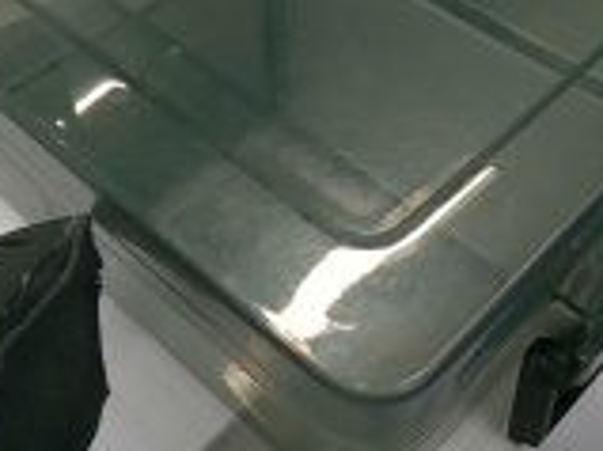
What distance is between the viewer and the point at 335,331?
0.084m

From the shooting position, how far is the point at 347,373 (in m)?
0.081

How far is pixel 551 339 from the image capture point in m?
0.090

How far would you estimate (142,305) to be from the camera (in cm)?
11.2

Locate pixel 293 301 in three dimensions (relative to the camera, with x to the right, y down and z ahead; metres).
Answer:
(-0.001, 0.008, 0.086)

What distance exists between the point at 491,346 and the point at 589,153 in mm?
23

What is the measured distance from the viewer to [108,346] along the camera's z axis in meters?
0.131

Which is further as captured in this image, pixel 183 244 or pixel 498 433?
pixel 498 433

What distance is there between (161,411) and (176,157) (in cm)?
4.7

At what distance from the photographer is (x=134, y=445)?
0.397ft

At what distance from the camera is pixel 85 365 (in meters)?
0.086

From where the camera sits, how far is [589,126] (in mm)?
89

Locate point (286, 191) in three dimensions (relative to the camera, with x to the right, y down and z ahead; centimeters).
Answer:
(-0.2, -0.4, 9.4)

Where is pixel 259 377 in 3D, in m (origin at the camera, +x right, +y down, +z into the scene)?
(-0.004, 0.016, 0.087)

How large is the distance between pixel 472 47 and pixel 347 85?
16mm

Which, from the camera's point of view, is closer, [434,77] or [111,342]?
[434,77]

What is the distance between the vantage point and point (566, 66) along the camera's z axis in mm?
94

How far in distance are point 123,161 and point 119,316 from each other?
0.049m

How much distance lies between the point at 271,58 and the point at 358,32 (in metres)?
0.011

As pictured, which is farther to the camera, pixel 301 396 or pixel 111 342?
pixel 111 342
